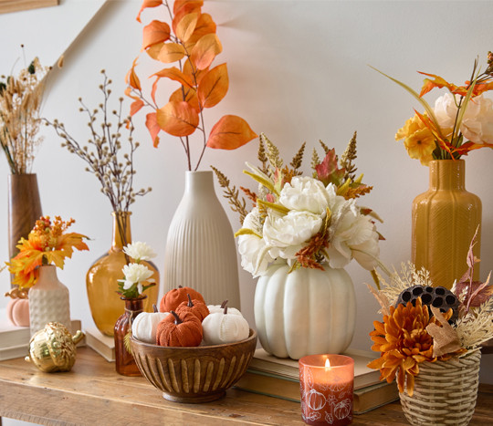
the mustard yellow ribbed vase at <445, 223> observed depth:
1.63 meters
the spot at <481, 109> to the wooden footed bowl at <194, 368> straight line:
0.62 meters
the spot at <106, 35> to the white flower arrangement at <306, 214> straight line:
0.80 meters
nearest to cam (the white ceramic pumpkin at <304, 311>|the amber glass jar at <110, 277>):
the white ceramic pumpkin
